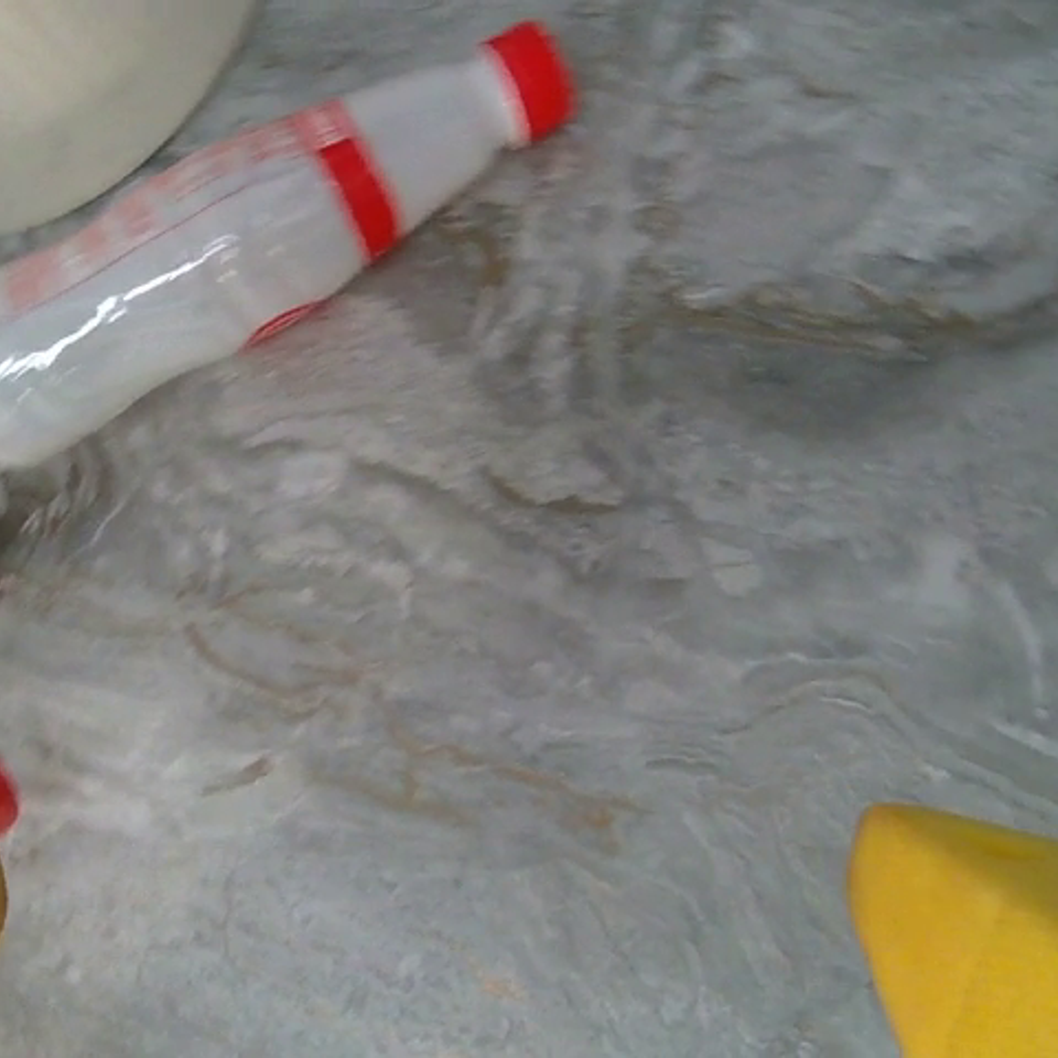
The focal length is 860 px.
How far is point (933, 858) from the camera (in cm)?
7.9
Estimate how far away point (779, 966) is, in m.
0.19
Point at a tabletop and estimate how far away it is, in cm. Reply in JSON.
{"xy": [635, 662], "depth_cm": 21.8}
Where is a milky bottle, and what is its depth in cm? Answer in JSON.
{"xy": [195, 254], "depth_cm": 23.5}
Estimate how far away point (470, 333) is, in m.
0.26
